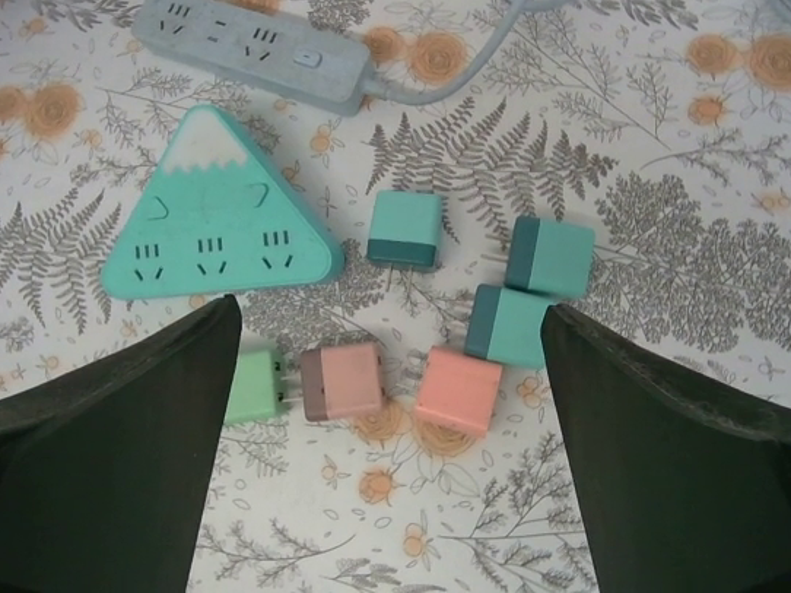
With pixel x increasing to the right, is the image centre's x minus the teal triangular socket's x-coordinate positive or negative?

Positive

Which side of the pale grey power strip, right or left in the camera view, faces away from the teal plug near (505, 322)?

Left

Suppose the teal triangular socket gets flicked horizontally so it leaves the picture as soon as possible. Does it go right or left?

Left

Does a leftward nudge carry the pale grey power strip toward the centre or away from the centre of the image?

Away from the centre

